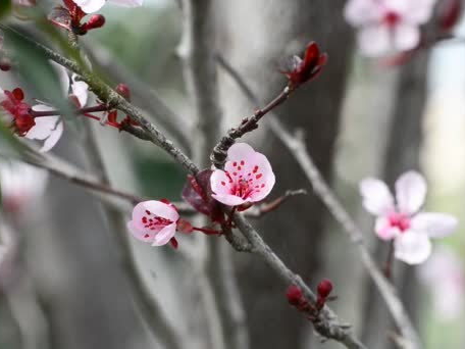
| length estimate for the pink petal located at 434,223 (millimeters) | 11 |
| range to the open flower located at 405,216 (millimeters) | 299 |
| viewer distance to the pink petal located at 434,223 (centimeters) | 29 |
